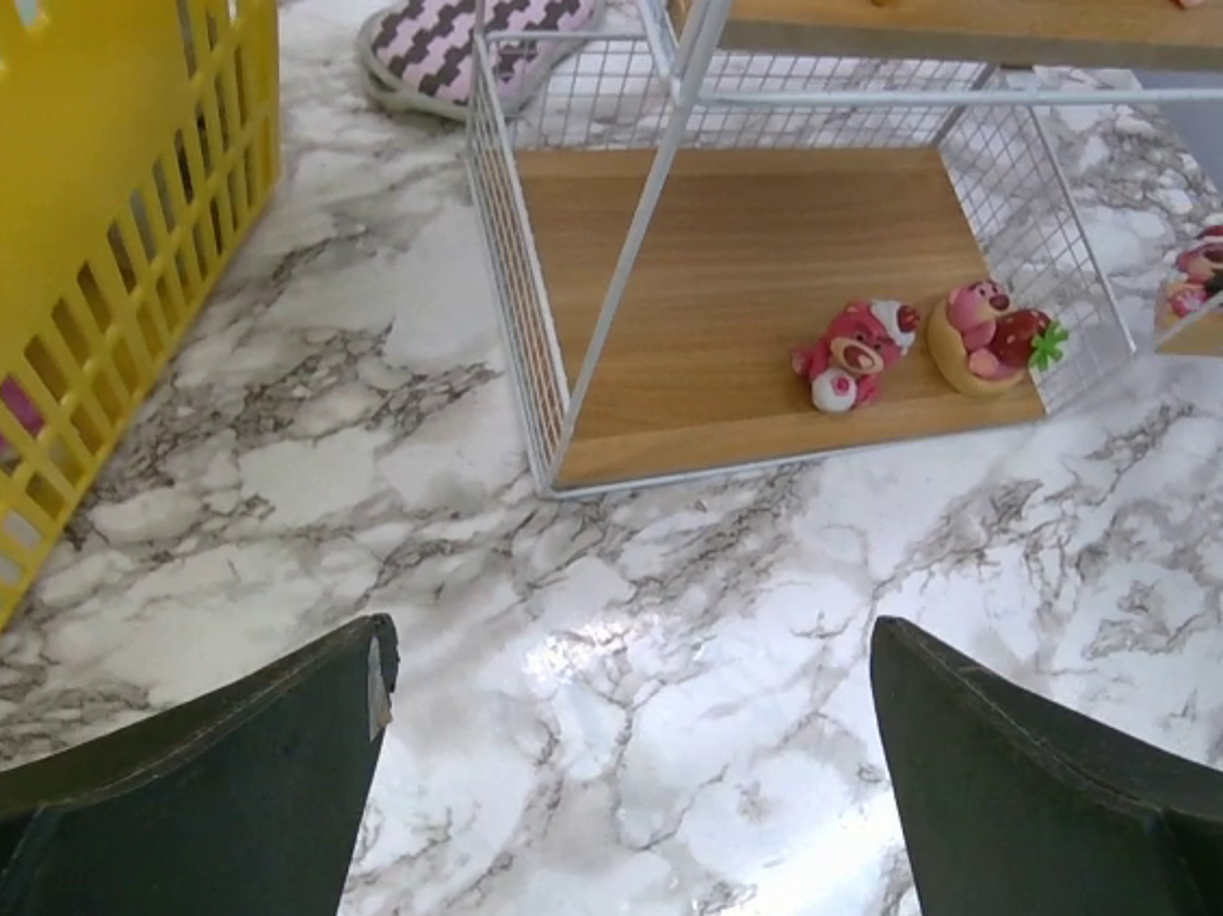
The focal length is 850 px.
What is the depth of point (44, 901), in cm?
6.7
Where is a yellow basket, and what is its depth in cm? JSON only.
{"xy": [124, 118], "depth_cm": 25.8}
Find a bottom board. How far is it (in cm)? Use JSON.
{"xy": [763, 239], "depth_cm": 47.3}
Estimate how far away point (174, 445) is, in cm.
36.6
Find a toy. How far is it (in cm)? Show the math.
Position in the image: (869, 336)
Edge pixels: (811, 395), (910, 308)
Size in pixels = √((910 - 811)² + (395 - 308)²) = 132 px
Real size ≈ 6.2 cm
Depth = focal length · real size / size in pixels = 850 · 6.2 / 132 = 39.9 cm
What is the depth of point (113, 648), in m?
0.34
